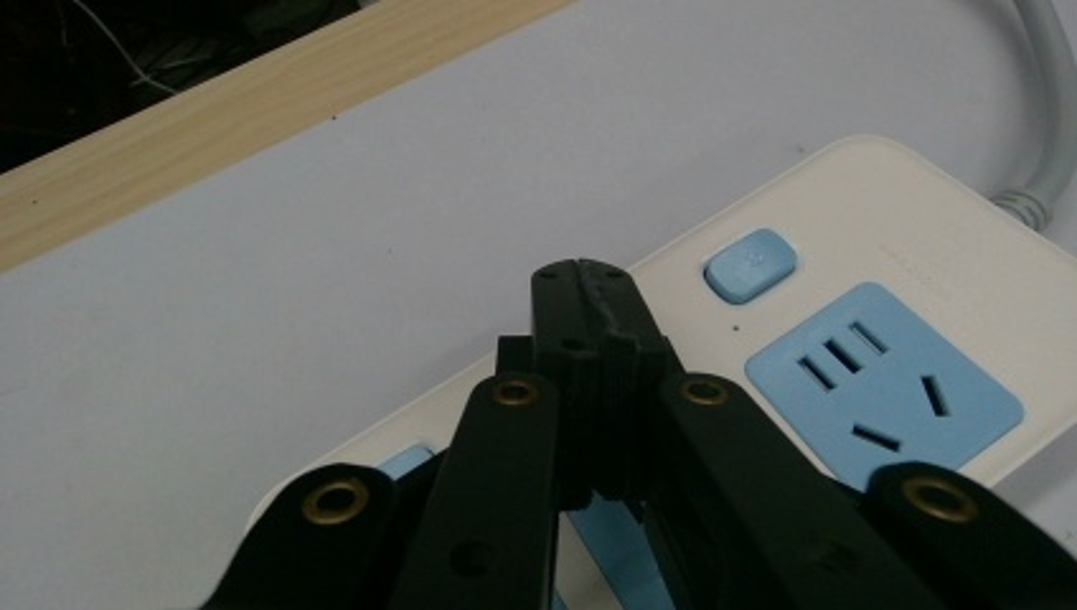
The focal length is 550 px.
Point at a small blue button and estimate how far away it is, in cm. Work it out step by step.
Location: (753, 263)
Endpoints: (715, 289), (785, 243)
Size in pixels = √((785 − 715)² + (289 − 243)²) = 84 px
Physical size ≈ 1.8 cm
Distance = focal length × physical size ÷ size in pixels = 550 × 1.8 ÷ 84 = 11.8 cm
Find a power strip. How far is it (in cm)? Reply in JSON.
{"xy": [862, 293], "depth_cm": 10.9}
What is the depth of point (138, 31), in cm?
132.9
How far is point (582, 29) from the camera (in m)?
0.213
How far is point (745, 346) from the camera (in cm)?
10.8
